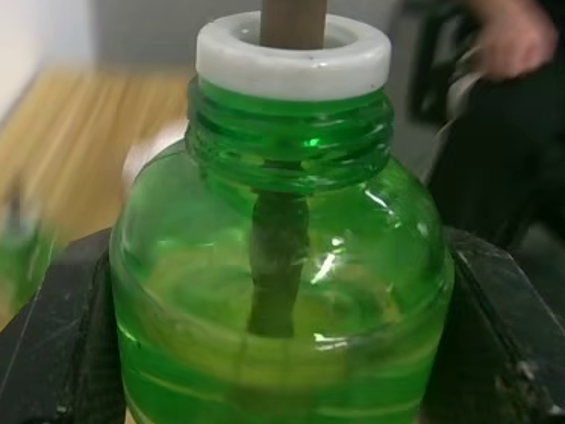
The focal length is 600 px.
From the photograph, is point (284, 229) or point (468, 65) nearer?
point (284, 229)

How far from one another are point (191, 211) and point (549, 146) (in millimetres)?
886

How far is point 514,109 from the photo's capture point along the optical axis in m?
0.863

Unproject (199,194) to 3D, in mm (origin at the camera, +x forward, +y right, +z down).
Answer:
(69, -10, -2)

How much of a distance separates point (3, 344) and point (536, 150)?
89.1 cm

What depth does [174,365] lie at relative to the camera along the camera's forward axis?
0.070m

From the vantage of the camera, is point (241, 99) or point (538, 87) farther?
point (538, 87)

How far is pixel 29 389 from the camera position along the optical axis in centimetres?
5.8

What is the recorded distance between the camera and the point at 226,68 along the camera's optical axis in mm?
63

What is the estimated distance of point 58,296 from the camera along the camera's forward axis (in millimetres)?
70

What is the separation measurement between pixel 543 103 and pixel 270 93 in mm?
893

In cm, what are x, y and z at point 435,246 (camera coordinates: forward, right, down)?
(7.5, 1.8, 0.4)

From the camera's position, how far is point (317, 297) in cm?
6.8

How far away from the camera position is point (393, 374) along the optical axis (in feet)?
0.239

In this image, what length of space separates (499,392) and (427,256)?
0.017 meters

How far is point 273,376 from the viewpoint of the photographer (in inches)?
2.70

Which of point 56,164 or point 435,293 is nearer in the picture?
point 435,293

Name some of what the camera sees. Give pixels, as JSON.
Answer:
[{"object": "upright green bottle", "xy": [282, 300]}]
